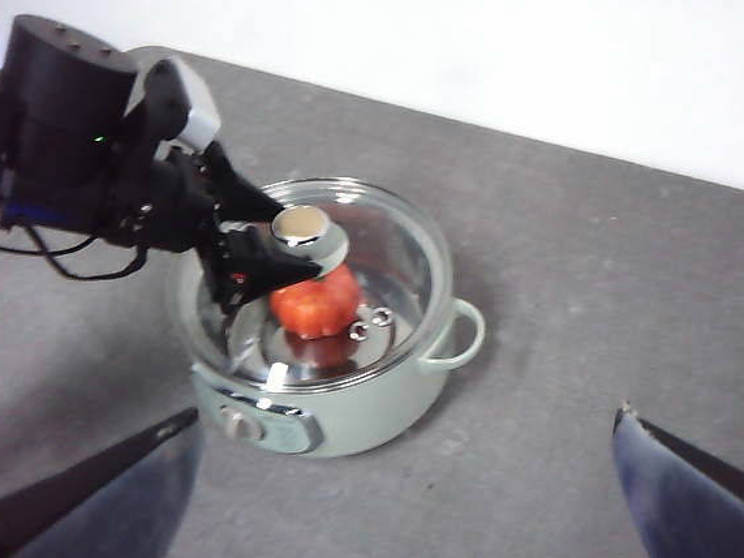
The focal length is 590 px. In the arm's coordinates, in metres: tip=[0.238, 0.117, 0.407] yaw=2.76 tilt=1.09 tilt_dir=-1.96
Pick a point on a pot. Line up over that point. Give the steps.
Pot: pixel (362, 417)
Where the gripper would land: below the picture
Gap right in the picture: about -0.031 m
Gap up in the picture: about 0.179 m
Picture right, in the arm's axes = (cos(yaw), sin(yaw)) = (cos(2.76), sin(2.76)) = (-0.928, 0.372)
Picture up, in the arm's axes = (-sin(yaw), cos(yaw)) = (-0.372, -0.928)
Move = gap right * picture right + gap up * picture up = -0.031 * (-0.928, 0.372) + 0.179 * (-0.372, -0.928) = (-0.038, -0.178) m
Goal = tip + move = (0.238, 0.117) + (-0.038, -0.178) = (0.200, -0.061) m
Length of the move = sqrt((-0.038)^2 + (-0.178)^2) = 0.182 m
Lined up before the move (within 0.02 m)? 0.182 >= 0.02, so no
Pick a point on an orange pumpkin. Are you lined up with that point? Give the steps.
Orange pumpkin: pixel (315, 304)
Where the gripper would land: below the picture
Gap right in the picture: about -0.079 m
Gap up in the picture: about 0.286 m
Picture right, in the arm's axes = (cos(yaw), sin(yaw)) = (cos(2.76), sin(2.76)) = (-0.928, 0.372)
Picture up, in the arm's axes = (-sin(yaw), cos(yaw)) = (-0.372, -0.928)
Move = gap right * picture right + gap up * picture up = -0.079 * (-0.928, 0.372) + 0.286 * (-0.372, -0.928) = (-0.033, -0.295) m
Goal = tip + move = (0.238, 0.117) + (-0.033, -0.295) = (0.205, -0.178) m
Length of the move = sqrt((-0.033)^2 + (-0.295)^2) = 0.297 m
Lined up (within 0.02 m)? 0.297 >= 0.02, so no
